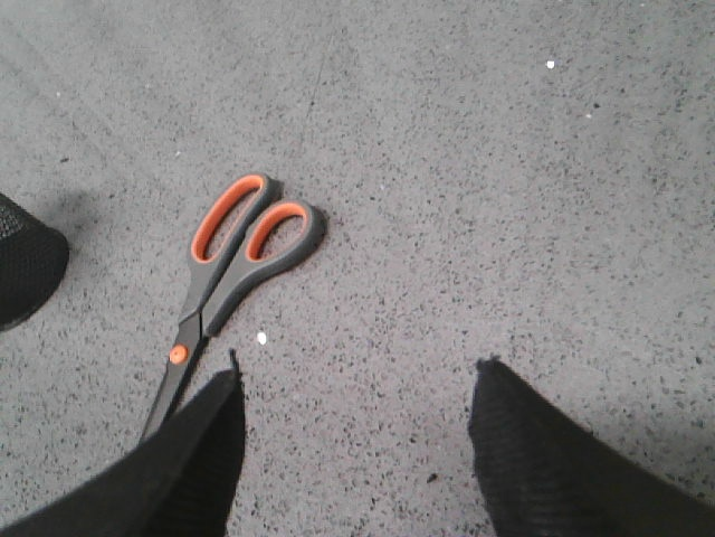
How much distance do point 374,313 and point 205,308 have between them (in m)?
0.096

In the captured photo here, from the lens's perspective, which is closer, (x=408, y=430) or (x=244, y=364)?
(x=408, y=430)

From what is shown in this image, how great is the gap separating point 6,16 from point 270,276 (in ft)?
1.711

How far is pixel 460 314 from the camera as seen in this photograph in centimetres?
26.5

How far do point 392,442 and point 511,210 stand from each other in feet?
0.431

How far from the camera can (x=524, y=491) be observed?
0.288 ft

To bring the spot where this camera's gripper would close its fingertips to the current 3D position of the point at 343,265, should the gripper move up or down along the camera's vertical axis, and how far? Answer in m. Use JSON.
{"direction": "up", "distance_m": 0.027}

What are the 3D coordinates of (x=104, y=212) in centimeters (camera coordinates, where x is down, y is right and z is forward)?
(-3.1, -17.8, 38.2)

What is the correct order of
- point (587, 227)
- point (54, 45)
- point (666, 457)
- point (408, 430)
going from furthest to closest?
point (54, 45), point (587, 227), point (408, 430), point (666, 457)

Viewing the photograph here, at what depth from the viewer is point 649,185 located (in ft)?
0.887

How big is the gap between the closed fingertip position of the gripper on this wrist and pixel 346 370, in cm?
15.3

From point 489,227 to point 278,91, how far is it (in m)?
0.197

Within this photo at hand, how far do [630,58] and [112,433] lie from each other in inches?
13.84

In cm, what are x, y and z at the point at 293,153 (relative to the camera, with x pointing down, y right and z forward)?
(-6.7, -4.5, 35.8)

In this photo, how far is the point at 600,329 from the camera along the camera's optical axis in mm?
242

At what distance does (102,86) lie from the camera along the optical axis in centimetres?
46.7

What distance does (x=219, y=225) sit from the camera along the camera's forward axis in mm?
342

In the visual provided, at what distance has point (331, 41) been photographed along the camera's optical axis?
0.406 m

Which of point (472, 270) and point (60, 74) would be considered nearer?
point (472, 270)

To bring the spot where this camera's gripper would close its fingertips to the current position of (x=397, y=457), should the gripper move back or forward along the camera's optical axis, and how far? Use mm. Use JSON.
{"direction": "forward", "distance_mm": 123}

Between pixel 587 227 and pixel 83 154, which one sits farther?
pixel 83 154

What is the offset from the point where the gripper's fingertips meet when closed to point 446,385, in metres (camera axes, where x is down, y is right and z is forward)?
(0.027, 0.038, 0.132)

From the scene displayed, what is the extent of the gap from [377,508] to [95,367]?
0.185m

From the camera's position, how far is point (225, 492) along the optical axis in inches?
3.86

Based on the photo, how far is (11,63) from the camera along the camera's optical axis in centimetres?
53.8

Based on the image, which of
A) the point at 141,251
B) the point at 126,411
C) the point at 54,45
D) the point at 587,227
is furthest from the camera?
the point at 54,45

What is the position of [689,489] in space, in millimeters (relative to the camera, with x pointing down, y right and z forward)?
(86, 121, 203)
